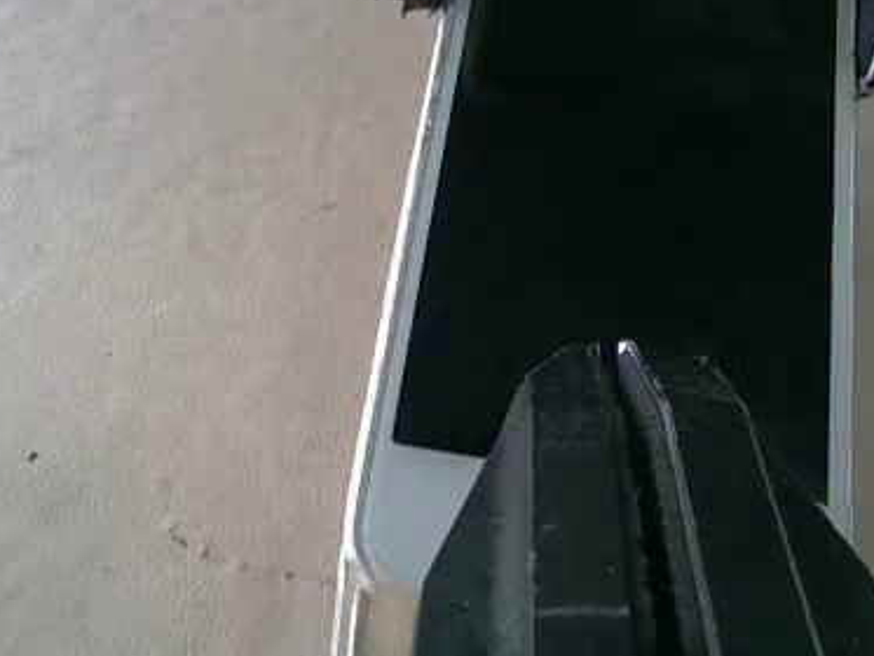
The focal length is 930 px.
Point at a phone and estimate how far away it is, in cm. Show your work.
Position in the image: (631, 167)
Endpoints: (412, 172), (852, 177)
Size in pixels = √((852 - 412)² + (177 - 172)²) = 440 px
True size ≈ 5.9 cm
Depth = focal length · true size / size in pixels = 930 · 5.9 / 440 = 12.5 cm
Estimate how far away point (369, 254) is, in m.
0.13
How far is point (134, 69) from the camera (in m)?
0.15
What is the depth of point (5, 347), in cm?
11.8
